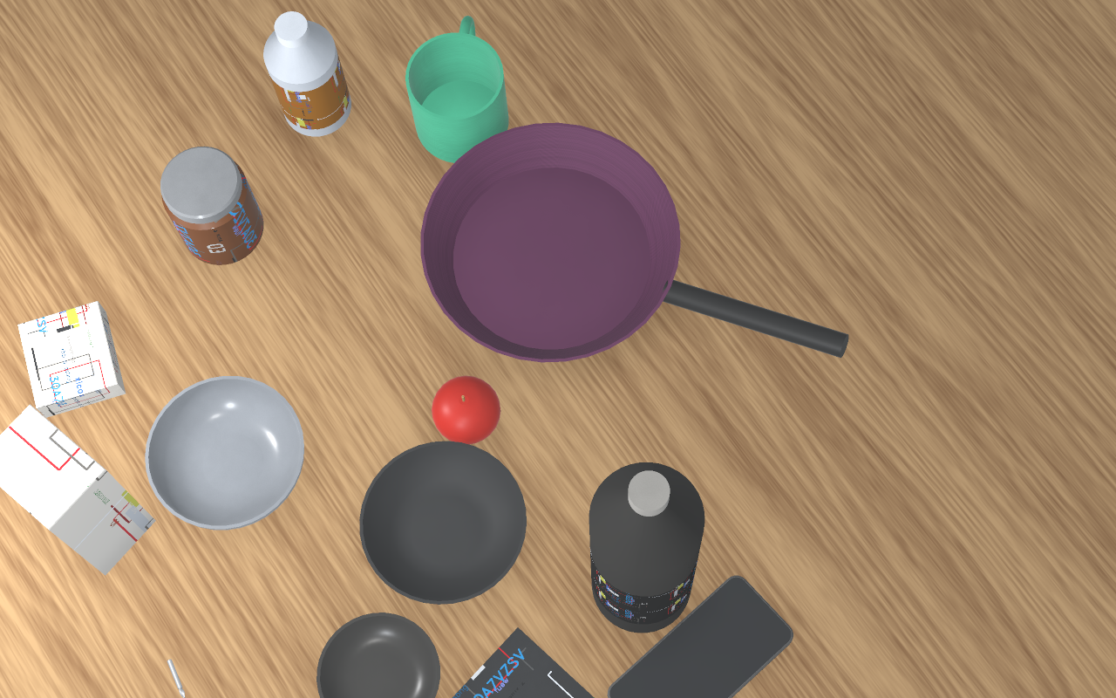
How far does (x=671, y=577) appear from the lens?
1340 millimetres

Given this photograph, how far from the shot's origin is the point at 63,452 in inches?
56.14

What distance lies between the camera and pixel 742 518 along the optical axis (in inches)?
61.59

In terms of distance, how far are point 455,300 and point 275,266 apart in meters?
0.179

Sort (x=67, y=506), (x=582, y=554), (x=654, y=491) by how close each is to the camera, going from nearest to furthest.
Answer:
(x=654, y=491)
(x=67, y=506)
(x=582, y=554)

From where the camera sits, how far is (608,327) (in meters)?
1.625

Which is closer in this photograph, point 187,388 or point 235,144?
point 187,388

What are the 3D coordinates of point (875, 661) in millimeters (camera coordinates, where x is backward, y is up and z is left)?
(-1518, -271, -275)

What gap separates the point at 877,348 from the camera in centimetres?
161.5

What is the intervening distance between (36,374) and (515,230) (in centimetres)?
46.1

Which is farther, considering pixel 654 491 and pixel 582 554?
pixel 582 554

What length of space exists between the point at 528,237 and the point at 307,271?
0.695 feet

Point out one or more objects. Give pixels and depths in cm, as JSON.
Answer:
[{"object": "pan", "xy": [568, 249], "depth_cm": 165.3}]

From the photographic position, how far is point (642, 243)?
5.423 ft

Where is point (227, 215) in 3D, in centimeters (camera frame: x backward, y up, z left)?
(-157.8, 12.1, 29.8)

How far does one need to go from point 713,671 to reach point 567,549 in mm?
168

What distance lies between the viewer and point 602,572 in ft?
4.536

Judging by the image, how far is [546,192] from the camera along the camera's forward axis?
1.674 metres
